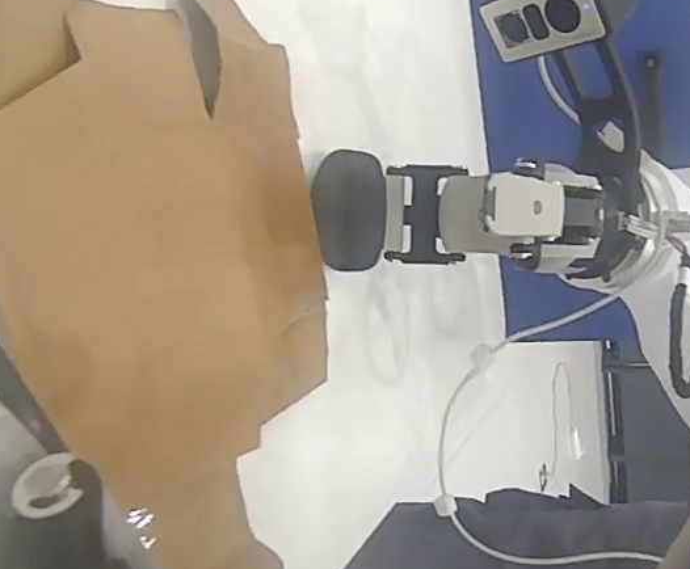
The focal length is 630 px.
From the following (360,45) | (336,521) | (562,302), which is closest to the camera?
(336,521)

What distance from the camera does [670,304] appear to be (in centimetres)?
32.0

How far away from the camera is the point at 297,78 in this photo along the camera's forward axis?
311 millimetres

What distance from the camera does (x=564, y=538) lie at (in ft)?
2.631

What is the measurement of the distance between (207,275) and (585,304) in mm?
450

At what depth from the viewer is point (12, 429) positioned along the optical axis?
0.090 meters

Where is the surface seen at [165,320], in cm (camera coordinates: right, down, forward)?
(-5.9, 1.2, 21.4)

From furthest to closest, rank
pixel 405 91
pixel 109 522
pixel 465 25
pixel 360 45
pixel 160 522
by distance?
pixel 465 25 → pixel 405 91 → pixel 360 45 → pixel 160 522 → pixel 109 522

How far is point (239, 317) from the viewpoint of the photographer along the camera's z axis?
24.4 cm

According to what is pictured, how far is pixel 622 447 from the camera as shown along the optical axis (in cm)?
407.2

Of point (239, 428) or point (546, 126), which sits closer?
point (239, 428)

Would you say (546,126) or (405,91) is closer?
(405,91)

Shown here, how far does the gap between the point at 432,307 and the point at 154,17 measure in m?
0.271

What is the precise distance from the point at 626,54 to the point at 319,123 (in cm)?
36.1

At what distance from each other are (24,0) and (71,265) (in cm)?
7.3

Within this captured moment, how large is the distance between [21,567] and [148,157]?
15.8 centimetres

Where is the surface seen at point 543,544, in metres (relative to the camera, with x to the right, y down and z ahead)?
(0.267, 0.352, 0.810)

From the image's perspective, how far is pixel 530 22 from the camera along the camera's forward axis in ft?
0.965

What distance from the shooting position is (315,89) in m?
0.325

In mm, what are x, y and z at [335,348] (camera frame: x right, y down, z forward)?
(-5, 33, 324)

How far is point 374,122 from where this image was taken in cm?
37.9

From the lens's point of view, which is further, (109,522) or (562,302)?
(562,302)

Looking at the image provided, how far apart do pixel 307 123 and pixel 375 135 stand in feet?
0.236
